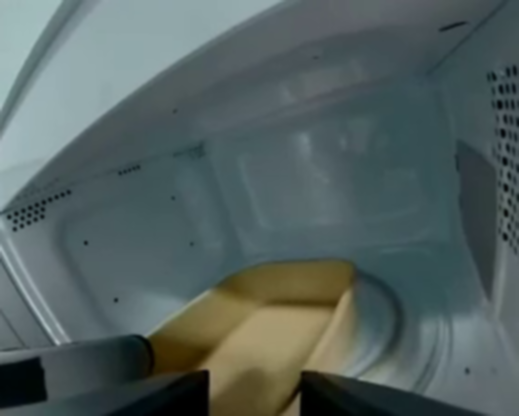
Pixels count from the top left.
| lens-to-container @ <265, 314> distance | 19 centimeters. |
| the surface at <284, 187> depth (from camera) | 35 centimeters. |
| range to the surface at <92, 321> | 21 centimeters. |
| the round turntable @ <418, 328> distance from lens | 17 centimeters. |
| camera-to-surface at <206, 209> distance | 37 centimeters. |
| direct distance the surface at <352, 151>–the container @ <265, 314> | 20 centimeters. |
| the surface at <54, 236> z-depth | 20 centimeters. |
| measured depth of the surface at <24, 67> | 8 centimeters. |
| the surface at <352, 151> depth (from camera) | 30 centimeters. |
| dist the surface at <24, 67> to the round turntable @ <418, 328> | 26 centimeters. |
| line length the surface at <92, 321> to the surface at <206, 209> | 20 centimeters. |
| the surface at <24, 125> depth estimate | 10 centimeters. |
